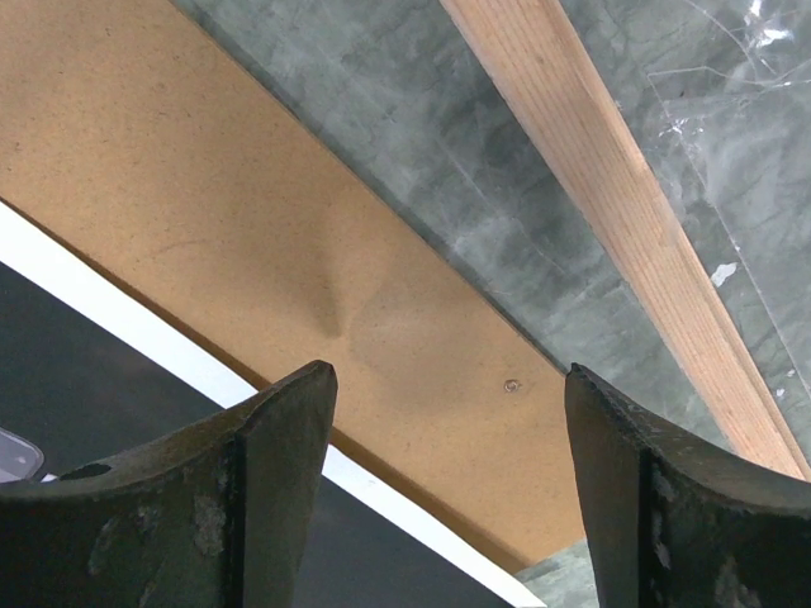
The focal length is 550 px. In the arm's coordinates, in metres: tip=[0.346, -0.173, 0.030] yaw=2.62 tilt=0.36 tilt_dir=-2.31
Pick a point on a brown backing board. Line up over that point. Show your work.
Brown backing board: pixel (103, 119)
Going straight down, the gripper lands at: (445, 332)
Offset right in the image ≈ -0.078 m
Offset up in the image ≈ 0.064 m
Image right, in the arm's axes = (cos(yaw), sin(yaw)) = (cos(2.62), sin(2.62)) = (-0.867, 0.498)
Image up, in the arm's axes = (-sin(yaw), cos(yaw)) = (-0.498, -0.867)
Move = offset right × image right + offset up × image up = -0.078 × (-0.867, 0.498) + 0.064 × (-0.498, -0.867) = (0.036, -0.094) m
New position = tip + move = (0.346, -0.173) + (0.036, -0.094) = (0.382, -0.267) m
Distance to move = √(0.036² + (-0.094)²) = 0.101 m
Lined up before the move (within 0.02 m)? 0.101 ≥ 0.02, so no
